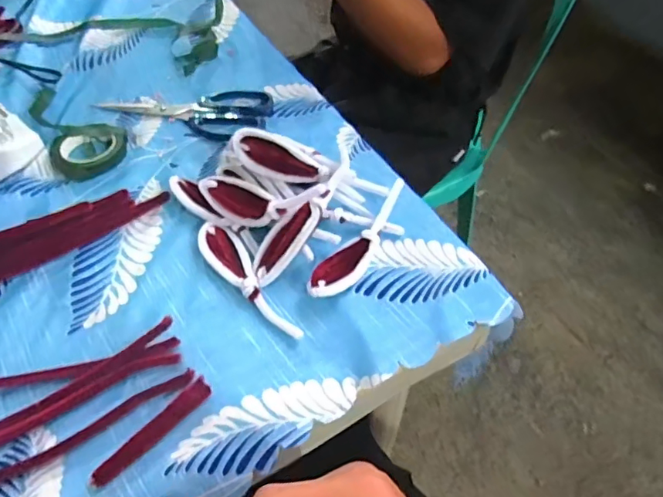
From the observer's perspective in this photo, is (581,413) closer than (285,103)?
No

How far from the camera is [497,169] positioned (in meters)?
1.351

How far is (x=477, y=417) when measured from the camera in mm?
1021

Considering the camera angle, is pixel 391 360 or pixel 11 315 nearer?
pixel 391 360

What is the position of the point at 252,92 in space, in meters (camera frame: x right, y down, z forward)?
(-0.081, -0.162, 0.536)

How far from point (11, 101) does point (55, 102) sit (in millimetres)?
62

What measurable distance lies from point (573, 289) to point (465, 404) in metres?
0.396

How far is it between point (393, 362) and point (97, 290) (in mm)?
222

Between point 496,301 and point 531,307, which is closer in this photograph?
point 496,301

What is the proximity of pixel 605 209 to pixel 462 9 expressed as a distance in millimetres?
823

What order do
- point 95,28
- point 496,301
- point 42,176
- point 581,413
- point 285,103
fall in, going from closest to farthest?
1. point 496,301
2. point 42,176
3. point 285,103
4. point 95,28
5. point 581,413

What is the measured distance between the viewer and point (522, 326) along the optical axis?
43.91 inches

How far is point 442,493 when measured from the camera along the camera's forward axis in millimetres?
940

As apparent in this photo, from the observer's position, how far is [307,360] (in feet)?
1.140

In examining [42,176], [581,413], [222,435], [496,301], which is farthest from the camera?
[581,413]

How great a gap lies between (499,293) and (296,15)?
1938 mm

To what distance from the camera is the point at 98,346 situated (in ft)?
1.176

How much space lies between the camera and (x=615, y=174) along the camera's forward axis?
1505 mm

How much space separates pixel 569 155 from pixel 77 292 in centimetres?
148.9

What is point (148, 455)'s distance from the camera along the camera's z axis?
0.310 m

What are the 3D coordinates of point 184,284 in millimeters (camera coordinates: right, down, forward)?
(-108, 26, 387)

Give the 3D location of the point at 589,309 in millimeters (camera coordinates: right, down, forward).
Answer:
(587, 137, 1168)

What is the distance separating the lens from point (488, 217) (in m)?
1.351
